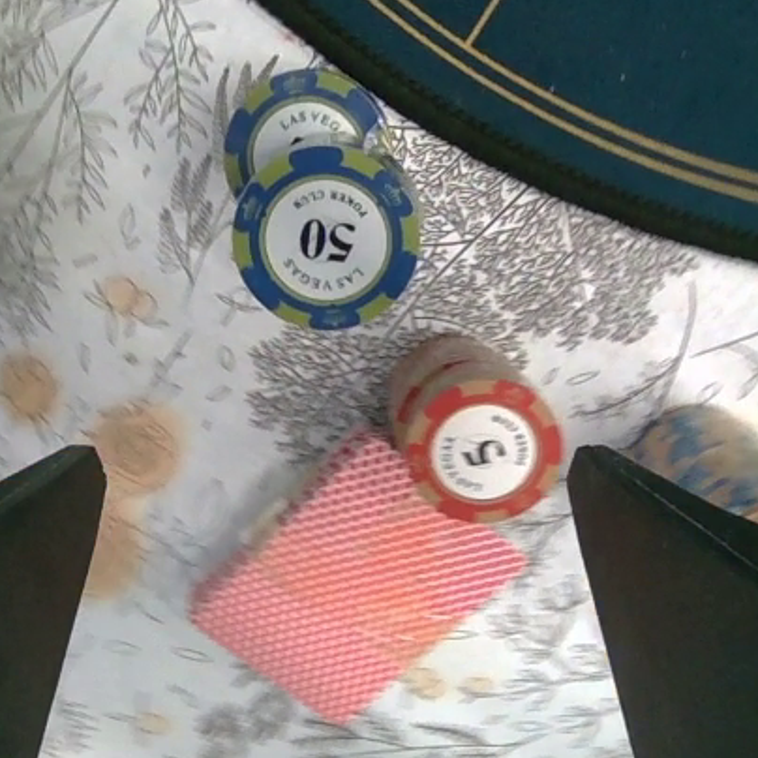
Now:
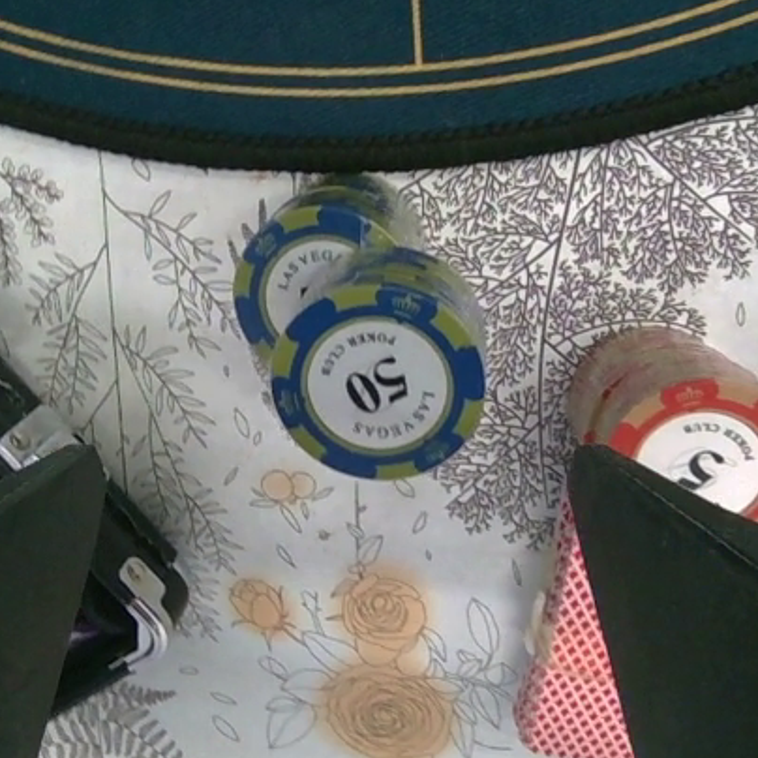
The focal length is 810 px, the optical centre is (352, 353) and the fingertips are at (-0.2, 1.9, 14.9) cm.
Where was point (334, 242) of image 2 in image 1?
[346, 120]
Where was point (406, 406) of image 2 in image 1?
[336, 269]
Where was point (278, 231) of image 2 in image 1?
[311, 81]
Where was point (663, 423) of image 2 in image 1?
[483, 403]
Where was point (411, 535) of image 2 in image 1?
[204, 400]
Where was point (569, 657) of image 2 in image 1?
[277, 560]
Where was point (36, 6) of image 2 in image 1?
out of view
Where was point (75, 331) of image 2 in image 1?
[34, 47]
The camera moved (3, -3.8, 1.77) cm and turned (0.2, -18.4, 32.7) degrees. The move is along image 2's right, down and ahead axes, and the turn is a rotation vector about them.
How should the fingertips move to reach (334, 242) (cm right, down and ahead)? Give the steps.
Same point in image 1: (346, 120)
Lens distortion: small
Corrected for the turn = (346, 120) rotated by (-0.2, 18.4, -32.7) degrees = (469, 85)
Parallax in y = 85 − 242 = -157 px
Pixels from centre = 85 − 353 = -268 px
Depth = (focal length × move down − pixels from centre × move ahead) ÷ parallax = (810 × (-3.8) − (-268) × 1.77) ÷ (-157) = (-3078 − (-474.36)) ÷ (-157) = -2603.64 ÷ (-157) = 16.6 cm
Right of the camera = (x − centre x) × depth ÷ focal length = (334 − 352) × 16.6 ÷ 810 = -0.4 cm
Down from the camera = (y − centre y) × depth ÷ focal length = (242 − 353) × 16.6 ÷ 810 = -2.3 cm
From the fingertips = (right, down, depth) − fingertips = (-0.4, -2.3, 16.6) − (-0.2, 1.9, 14.9) = (-0.2, -4.2, 1.7) cm
Is that point where the fingertips would close? no
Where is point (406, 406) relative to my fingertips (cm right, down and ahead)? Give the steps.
Same point in image 1: (336, 269)
Lens distortion: small
Corrected for the turn = (336, 269) rotated by (-0.2, 18.4, -32.7) degrees = (544, 217)
Parallax in y = 217 − 406 = -189 px
Pixels from centre = 217 − 353 = -136 px
Depth = (focal length × move down − pixels from centre × move ahead) ÷ parallax = (810 × (-3.8) − (-136) × 1.77) ÷ (-189) = (-3078 − (-240.72)) ÷ (-189) = -2837.28 ÷ (-189) = 15.0 cm
Right of the camera = (x − centre x) × depth ÷ focal length = (406 − 352) × 15.0 ÷ 810 = 1.0 cm
Down from the camera = (y − centre y) × depth ÷ focal length = (406 − 353) × 15.0 ÷ 810 = 1.0 cm
From the fingertips = (right, down, depth) − fingertips = (1.0, 1.0, 15.0) − (-0.2, 1.9, 14.9) = (1.2, -0.9, 0.1) cm
Is that point where the fingertips would close? maybe
